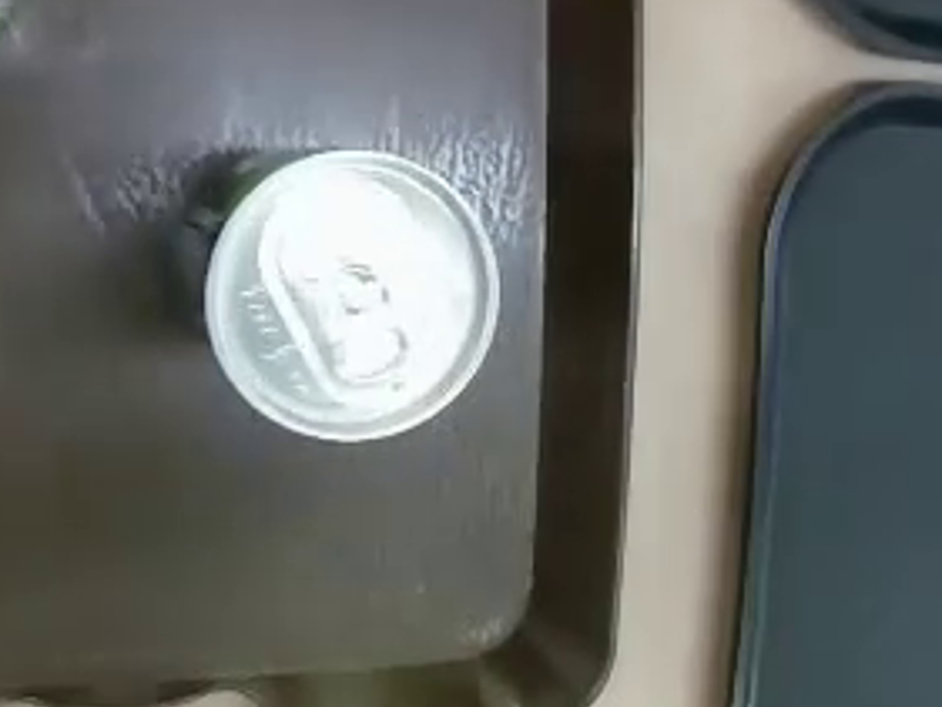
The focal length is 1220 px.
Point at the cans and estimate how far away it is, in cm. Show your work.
Location: (353, 296)
Opposite edges: (202, 296), (497, 296)
Apparent size = 497 - 202 = 295 px
Actual size ≈ 5.3 cm
Depth = focal length · actual size / apparent size = 1220 · 5.3 / 295 = 21.9 cm
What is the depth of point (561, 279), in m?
0.34
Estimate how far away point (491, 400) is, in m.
0.35
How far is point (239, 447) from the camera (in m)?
0.34
